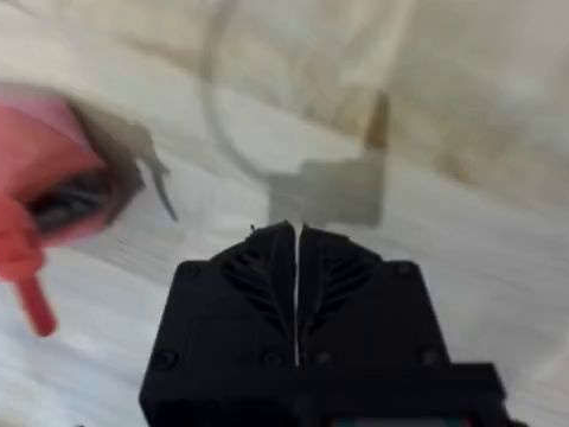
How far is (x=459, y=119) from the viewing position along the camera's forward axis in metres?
0.184

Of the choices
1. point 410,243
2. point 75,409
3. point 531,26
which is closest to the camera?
point 531,26

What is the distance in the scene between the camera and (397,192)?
20.6cm

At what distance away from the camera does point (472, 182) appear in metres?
0.195

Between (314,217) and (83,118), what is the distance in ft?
0.423

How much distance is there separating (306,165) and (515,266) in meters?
0.114

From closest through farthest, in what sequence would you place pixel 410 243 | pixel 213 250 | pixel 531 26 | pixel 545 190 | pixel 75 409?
pixel 531 26, pixel 545 190, pixel 410 243, pixel 213 250, pixel 75 409

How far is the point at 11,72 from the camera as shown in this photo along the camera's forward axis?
0.724 ft

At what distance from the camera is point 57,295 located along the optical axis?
0.297m

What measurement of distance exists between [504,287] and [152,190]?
0.625 ft

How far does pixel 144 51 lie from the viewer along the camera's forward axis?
0.200 m

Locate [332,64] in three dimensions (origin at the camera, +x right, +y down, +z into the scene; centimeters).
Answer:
(2.1, -6.4, 18.5)

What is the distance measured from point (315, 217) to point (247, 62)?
0.082 m

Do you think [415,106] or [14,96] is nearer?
[415,106]

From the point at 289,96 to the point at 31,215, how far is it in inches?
4.70

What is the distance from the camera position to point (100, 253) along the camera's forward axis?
10.56 inches

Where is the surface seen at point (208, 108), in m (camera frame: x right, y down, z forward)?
(-0.036, -0.050, 0.207)

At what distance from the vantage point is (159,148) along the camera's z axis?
223 mm

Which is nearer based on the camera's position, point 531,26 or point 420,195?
point 531,26

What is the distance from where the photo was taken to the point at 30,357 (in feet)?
1.118

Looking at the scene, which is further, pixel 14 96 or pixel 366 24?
pixel 14 96

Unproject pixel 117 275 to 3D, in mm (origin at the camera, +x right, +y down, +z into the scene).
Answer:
(-104, 39, 274)
